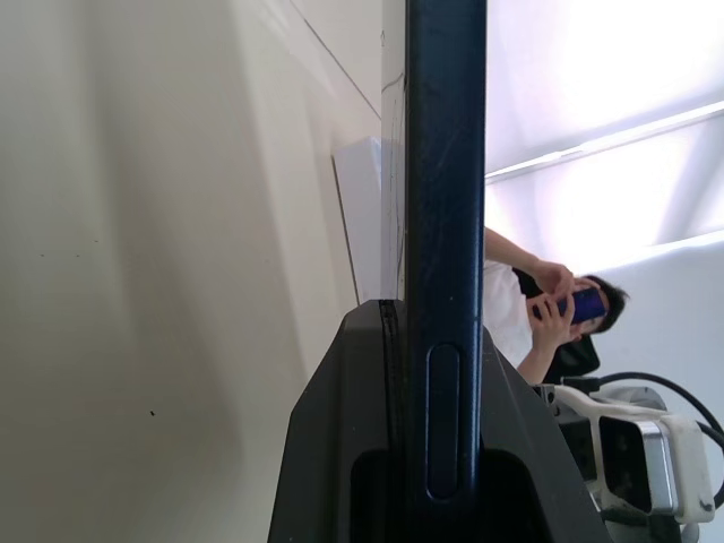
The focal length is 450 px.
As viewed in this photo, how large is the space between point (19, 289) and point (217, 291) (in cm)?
5.3

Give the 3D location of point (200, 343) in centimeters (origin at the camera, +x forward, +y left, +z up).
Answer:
(11.7, 4.3, -1.8)

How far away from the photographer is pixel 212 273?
0.129 meters

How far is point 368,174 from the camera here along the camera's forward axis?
0.245 m

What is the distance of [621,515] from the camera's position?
21.7cm

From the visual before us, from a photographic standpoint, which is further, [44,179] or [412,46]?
[44,179]

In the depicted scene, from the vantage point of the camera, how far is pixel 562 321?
91.6cm

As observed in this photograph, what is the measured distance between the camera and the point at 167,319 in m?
0.109

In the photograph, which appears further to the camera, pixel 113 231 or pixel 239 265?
pixel 239 265

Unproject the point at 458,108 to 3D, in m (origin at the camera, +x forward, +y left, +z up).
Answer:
(0.057, -0.013, 0.022)

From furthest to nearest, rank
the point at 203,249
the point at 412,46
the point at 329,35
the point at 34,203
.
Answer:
the point at 329,35, the point at 203,249, the point at 34,203, the point at 412,46

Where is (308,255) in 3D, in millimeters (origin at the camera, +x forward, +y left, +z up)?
(188, 23, 8)

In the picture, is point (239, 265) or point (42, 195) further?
point (239, 265)

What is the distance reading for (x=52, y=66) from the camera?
0.317ft

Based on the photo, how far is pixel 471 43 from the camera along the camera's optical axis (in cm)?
5.7

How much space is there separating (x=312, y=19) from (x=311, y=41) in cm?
1.8

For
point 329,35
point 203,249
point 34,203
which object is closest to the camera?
point 34,203

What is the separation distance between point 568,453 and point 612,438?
0.184m

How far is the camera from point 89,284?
0.306 ft

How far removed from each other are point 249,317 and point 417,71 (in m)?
0.101

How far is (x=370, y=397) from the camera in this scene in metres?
0.067

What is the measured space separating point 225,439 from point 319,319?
76 millimetres
